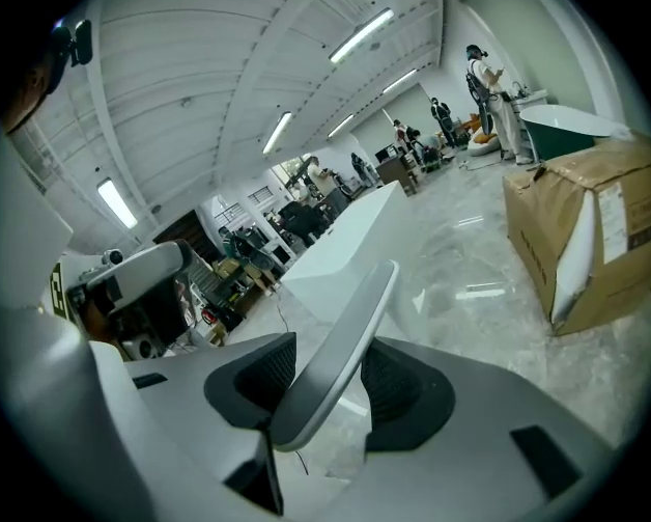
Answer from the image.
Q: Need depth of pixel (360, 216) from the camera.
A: ~128 centimetres
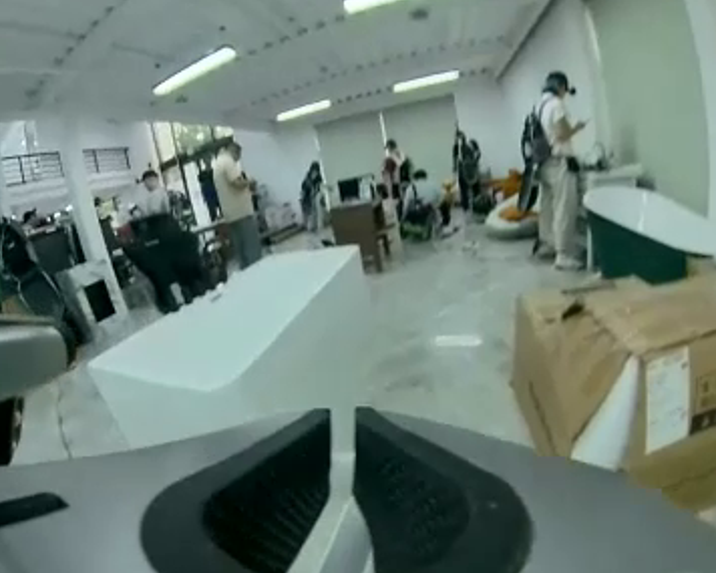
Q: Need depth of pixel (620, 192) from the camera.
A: ~180 centimetres
